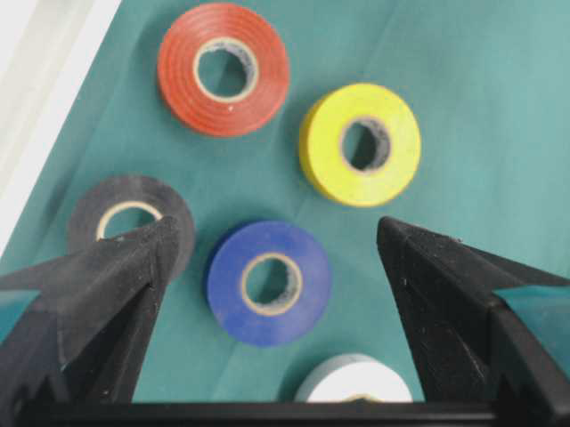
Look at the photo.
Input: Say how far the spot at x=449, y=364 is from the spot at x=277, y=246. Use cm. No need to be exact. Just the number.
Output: 21
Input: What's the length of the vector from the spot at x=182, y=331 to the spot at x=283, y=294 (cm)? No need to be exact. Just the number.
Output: 6
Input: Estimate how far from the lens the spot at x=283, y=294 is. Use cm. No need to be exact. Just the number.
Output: 35
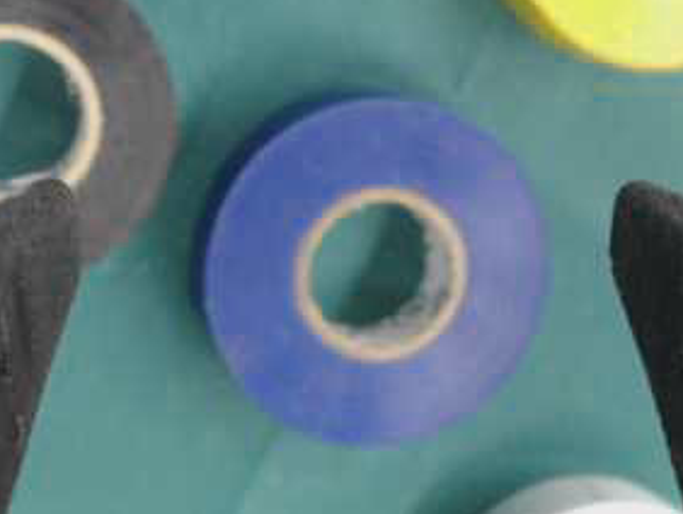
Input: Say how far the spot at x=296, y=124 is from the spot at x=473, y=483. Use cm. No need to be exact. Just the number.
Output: 10
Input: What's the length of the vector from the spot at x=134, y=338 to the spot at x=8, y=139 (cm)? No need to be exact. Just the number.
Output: 5
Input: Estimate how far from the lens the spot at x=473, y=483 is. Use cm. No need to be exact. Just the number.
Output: 36
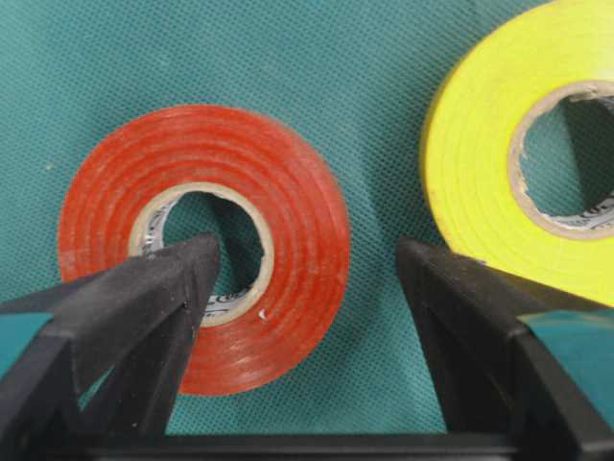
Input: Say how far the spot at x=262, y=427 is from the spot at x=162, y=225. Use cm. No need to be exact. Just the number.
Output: 7
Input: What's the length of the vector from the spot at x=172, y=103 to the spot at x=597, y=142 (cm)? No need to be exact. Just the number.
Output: 11
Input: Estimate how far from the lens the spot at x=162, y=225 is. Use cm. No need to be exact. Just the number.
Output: 17
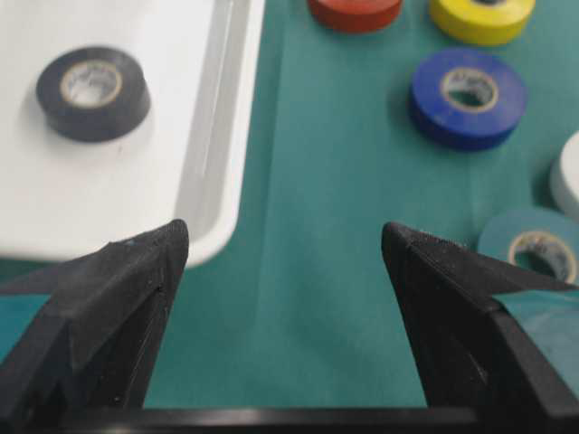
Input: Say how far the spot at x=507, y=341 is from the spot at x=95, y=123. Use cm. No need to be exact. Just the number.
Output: 30
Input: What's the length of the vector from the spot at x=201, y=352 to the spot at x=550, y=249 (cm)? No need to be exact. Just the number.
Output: 20
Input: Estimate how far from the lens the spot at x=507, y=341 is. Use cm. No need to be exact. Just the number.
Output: 9
